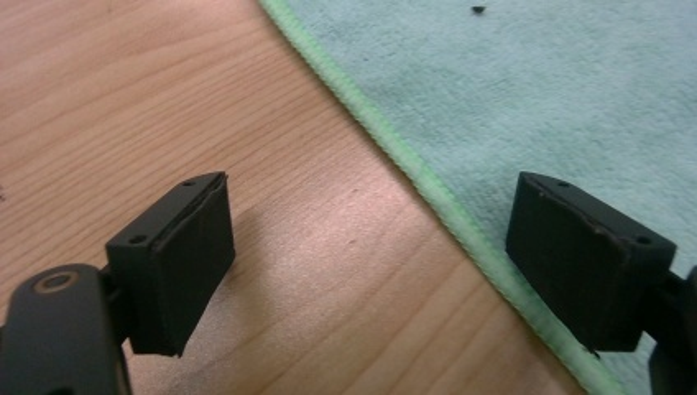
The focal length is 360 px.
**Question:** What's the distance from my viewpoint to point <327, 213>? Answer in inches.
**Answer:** Around 4.3 in.

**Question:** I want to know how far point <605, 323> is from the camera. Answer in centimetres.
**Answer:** Estimated at 6.6 cm.

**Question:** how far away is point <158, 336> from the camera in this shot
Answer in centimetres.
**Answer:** I'd say 6.6 cm.

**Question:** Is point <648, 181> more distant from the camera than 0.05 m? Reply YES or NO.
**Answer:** YES.

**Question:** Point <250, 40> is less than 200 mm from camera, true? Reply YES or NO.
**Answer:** YES.

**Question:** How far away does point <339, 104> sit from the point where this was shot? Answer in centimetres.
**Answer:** 12.2 cm or so.

